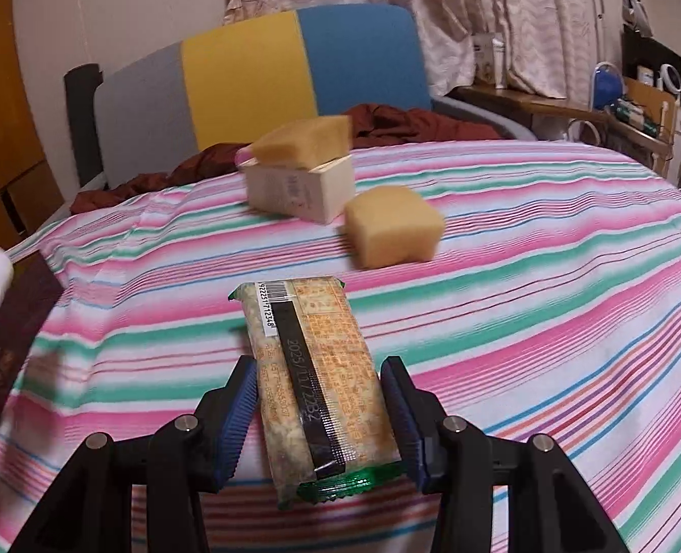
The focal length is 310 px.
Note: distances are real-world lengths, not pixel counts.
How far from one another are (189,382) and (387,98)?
96.6 centimetres

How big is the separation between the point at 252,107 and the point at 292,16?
13.57 inches

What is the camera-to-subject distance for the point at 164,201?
381 mm

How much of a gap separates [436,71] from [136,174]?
3.745 ft

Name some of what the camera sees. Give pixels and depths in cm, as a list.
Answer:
- wrapped snack bar (321, 383): 10.6 cm
- rust-red cloth (408, 123): 59.9 cm
- yellow sponge (393, 232): 19.8 cm
- small cardboard box (298, 191): 26.3 cm

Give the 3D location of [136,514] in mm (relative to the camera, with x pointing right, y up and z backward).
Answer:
(-90, -109, -88)

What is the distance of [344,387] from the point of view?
107 mm

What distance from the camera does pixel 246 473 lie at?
4.32 inches

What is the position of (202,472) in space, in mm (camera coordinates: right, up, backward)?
(-33, -48, -60)

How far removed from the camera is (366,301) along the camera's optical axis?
19.0 cm

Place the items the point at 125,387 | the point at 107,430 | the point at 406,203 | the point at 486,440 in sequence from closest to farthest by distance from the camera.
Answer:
the point at 486,440 → the point at 107,430 → the point at 125,387 → the point at 406,203

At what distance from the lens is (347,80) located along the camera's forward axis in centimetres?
81.5

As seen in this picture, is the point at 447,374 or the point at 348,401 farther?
the point at 447,374

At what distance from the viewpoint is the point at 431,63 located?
95.3cm

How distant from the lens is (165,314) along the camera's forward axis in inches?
7.64

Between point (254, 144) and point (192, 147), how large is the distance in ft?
2.513

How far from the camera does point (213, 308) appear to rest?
195 mm

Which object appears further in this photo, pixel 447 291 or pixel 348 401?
pixel 447 291
